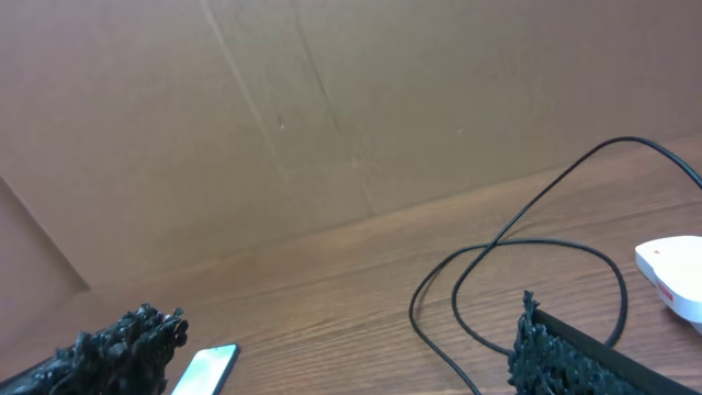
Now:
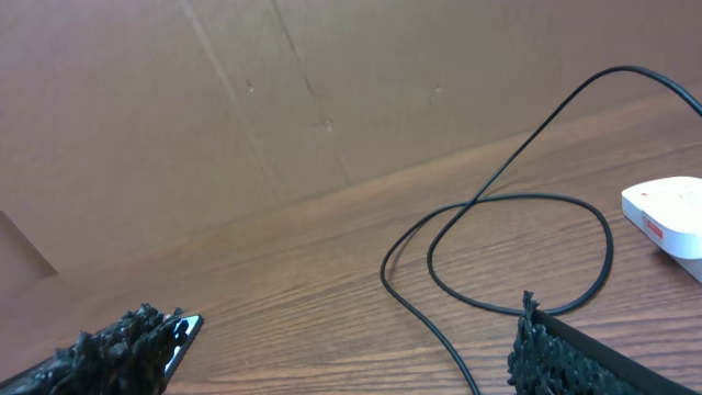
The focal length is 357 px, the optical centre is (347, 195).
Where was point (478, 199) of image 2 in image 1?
[498, 241]
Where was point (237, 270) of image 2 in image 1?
[268, 299]
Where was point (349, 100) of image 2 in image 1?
[374, 139]
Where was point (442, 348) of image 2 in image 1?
[469, 390]
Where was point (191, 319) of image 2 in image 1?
[228, 347]
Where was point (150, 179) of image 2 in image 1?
[183, 206]
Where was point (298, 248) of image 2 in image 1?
[327, 280]
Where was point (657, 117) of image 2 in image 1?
[670, 166]
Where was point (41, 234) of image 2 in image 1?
[78, 253]
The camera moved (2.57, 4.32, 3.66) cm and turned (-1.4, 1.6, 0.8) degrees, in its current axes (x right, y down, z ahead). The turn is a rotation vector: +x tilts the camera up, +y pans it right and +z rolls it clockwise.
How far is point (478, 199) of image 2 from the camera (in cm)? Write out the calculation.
Same point in image 1: (498, 241)
Lens distortion: small
Without the rotation = (498, 241) rotated by (1.4, -1.6, -0.8) degrees = (487, 230)
Parallax in y = 230 - 199 = 31 px
Pixels from centre = 230 - 195 = 35 px
Depth = (focal length × move down - pixels from centre × move ahead) / parallax = (357 × 4.32 - 35 × 3.66) / 31 = (1542.24 - 128.1) / 31 = 1414.14 / 31 = 45.6 cm
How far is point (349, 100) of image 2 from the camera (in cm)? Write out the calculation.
Same point in image 1: (374, 139)
Lens distortion: small
Without the rotation = (374, 139) rotated by (1.4, -1.6, -0.8) degrees = (363, 130)
Parallax in y = 130 - 100 = 30 px
Pixels from centre = 130 - 195 = -65 px
Depth = (focal length × move down - pixels from centre × move ahead) / parallax = (357 × 4.32 - (-65) × 3.66) / 30 = (1542.24 - (-237.9)) / 30 = 1780.14 / 30 = 59.3 cm
